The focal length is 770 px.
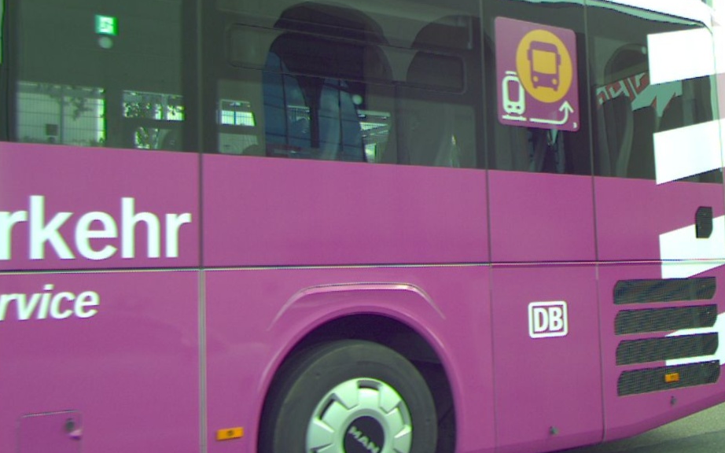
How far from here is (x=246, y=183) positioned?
383 cm

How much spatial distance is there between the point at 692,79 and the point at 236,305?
358 cm

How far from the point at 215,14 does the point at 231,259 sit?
1.12 metres

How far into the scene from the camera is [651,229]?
5042 mm

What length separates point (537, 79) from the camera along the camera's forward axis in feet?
15.3

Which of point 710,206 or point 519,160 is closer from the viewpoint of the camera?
point 519,160

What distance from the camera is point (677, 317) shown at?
5.21 m

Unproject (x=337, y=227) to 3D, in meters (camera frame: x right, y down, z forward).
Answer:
(-0.12, 0.01, 4.05)

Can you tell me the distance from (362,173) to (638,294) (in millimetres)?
2229

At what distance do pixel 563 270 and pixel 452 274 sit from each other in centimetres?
80

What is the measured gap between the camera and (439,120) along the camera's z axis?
4.62 metres

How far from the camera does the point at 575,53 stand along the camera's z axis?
472 cm

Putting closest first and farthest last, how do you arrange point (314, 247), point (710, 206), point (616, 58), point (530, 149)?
point (314, 247)
point (530, 149)
point (710, 206)
point (616, 58)

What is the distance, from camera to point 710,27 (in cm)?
544

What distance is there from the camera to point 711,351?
206 inches

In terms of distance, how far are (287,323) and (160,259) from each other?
2.28ft

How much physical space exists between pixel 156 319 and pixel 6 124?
101cm

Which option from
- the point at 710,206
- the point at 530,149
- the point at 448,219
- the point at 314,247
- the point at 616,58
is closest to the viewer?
the point at 314,247

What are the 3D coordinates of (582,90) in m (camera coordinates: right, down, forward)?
(1.42, -0.84, 4.86)

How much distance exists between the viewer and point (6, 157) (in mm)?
3397

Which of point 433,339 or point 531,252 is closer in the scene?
point 433,339

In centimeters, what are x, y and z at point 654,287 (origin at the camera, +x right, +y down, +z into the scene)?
(201, 40, 515)

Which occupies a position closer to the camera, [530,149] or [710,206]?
[530,149]
